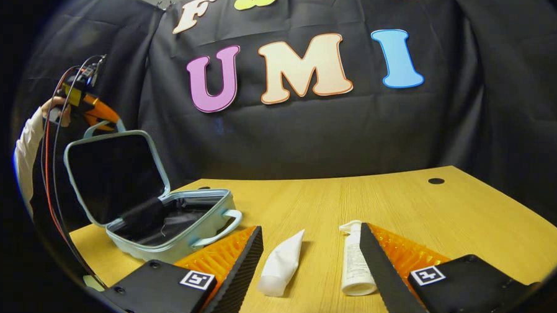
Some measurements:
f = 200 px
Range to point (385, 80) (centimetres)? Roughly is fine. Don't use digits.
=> sixty-three centimetres
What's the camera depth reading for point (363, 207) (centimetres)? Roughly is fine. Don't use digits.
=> forty-five centimetres
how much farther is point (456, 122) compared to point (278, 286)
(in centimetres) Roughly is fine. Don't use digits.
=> thirty-five centimetres
